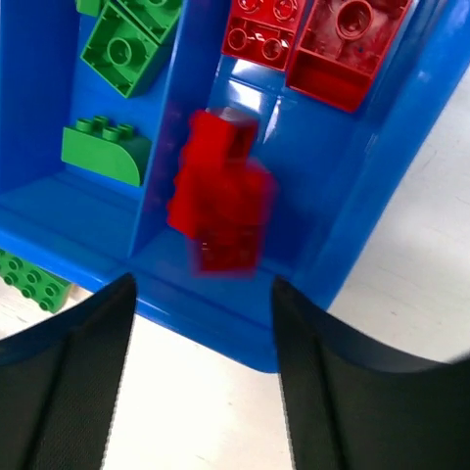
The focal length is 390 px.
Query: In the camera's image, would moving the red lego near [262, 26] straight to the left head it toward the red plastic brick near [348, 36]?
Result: no
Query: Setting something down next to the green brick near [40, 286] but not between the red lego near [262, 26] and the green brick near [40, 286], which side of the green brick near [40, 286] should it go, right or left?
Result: left
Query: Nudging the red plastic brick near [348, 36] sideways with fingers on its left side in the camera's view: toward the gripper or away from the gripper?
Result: away from the gripper
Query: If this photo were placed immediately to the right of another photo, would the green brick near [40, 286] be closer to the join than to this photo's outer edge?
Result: yes
